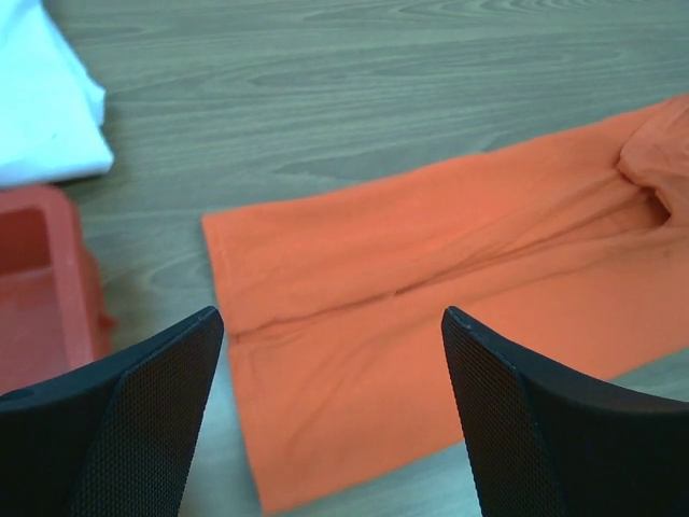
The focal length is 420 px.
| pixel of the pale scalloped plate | no pale scalloped plate in view |
| camera range to the spot at (567, 393) | 0.073 metres |
| camera-nearest of the spot at (148, 485) and the spot at (553, 337) | the spot at (148, 485) |
